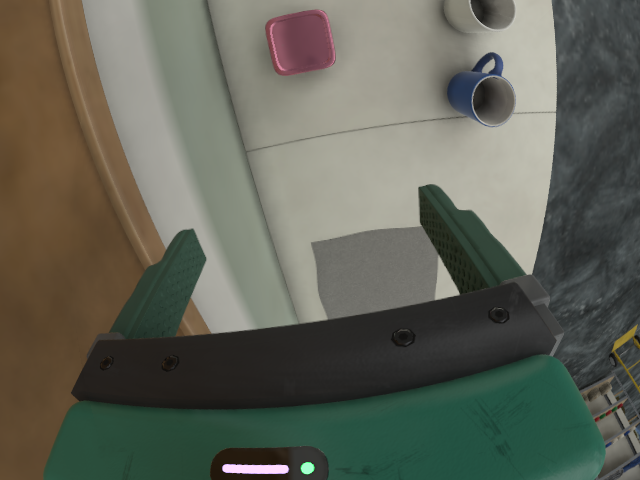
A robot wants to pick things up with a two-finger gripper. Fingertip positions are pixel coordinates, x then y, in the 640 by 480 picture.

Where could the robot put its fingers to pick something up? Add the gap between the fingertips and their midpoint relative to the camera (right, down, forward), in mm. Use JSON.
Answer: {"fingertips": [[266, 51], [336, 37]], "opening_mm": 90, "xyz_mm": [-24, -248, 350]}

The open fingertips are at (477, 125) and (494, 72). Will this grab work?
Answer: Yes

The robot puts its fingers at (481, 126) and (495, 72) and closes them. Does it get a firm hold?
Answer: Yes

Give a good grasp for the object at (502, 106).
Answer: [[477, 125], [489, 70]]

